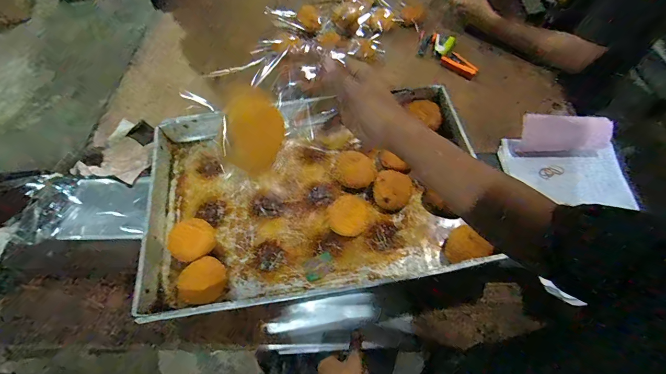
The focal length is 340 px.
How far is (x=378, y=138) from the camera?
0.370m

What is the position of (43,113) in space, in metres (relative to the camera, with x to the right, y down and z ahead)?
(-1.491, -0.381, 1.738)

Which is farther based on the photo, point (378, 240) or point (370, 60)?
point (370, 60)

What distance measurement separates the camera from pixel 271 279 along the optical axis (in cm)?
59.0

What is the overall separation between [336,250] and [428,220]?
0.595 feet

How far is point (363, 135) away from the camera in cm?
37.7

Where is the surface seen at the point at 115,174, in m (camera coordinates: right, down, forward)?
(-0.424, -0.024, 0.659)

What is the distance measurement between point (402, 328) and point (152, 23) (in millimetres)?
2204

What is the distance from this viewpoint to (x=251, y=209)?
65.9 centimetres

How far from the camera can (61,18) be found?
81.58 inches

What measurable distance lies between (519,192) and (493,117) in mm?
565

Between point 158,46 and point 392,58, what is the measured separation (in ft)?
2.317

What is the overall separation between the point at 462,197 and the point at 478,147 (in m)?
0.389

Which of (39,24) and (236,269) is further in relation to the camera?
(39,24)

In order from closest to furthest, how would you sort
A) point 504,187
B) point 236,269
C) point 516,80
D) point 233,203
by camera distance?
point 504,187 → point 236,269 → point 233,203 → point 516,80

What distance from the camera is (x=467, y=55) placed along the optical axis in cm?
87.6

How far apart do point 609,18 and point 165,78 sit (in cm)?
128.5

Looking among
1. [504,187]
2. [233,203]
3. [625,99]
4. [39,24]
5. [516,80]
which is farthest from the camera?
[39,24]

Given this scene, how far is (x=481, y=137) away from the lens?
2.345 ft

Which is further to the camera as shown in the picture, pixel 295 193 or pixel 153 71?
pixel 153 71

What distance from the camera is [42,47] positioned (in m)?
2.071

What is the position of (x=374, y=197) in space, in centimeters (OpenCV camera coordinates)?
(8.0, 2.0, 65.2)

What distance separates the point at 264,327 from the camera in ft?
1.914
